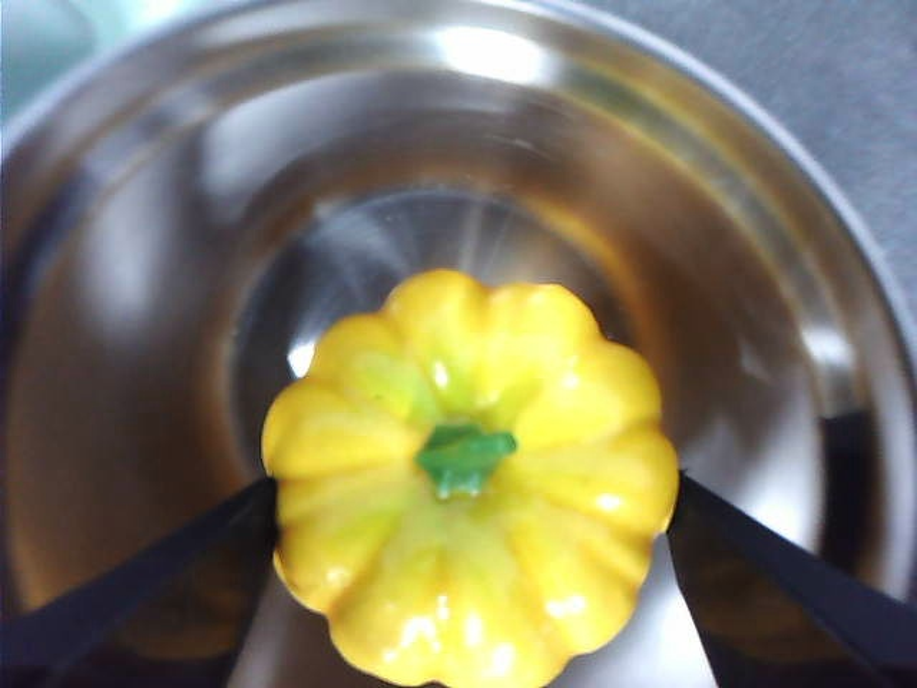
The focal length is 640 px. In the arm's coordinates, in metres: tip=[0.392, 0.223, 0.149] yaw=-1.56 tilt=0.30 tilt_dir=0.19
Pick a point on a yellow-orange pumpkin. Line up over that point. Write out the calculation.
Yellow-orange pumpkin: at (466, 473)
Going straight down, the gripper lands at: (475, 497)
Offset right in the image ≈ -0.001 m
Offset up in the image ≈ 0.012 m
Image right, in the arm's axes = (cos(yaw), sin(yaw)) = (cos(-1.56), sin(-1.56)) = (0.011, -1.000)
Image up, in the arm's axes = (-sin(yaw), cos(yaw)) = (1.000, 0.011)
Move = offset right × image right + offset up × image up = -0.001 × (0.011, -1.000) + 0.012 × (1.000, 0.011) = (0.012, 0.001) m
New position = tip + move = (0.392, 0.223) + (0.012, 0.001) = (0.404, 0.224) m
Distance to move = √(0.012² + 0.001²) = 0.012 m
Lined up before moving (within 0.02 m)? 0.012 < 0.02, so yes
